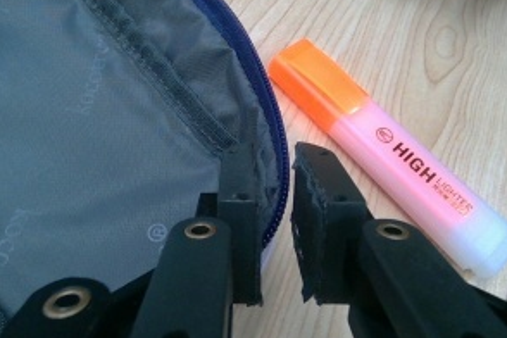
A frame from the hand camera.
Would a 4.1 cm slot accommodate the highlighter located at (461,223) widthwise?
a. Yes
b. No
a. Yes
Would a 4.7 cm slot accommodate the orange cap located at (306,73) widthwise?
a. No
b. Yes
b. Yes
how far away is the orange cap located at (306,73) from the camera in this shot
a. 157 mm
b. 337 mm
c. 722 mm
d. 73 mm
a. 157 mm
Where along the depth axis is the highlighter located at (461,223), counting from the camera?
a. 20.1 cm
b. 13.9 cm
b. 13.9 cm
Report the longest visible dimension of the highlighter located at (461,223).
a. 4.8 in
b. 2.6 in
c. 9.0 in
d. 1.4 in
a. 4.8 in
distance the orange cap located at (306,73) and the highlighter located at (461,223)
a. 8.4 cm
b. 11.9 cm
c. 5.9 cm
a. 8.4 cm
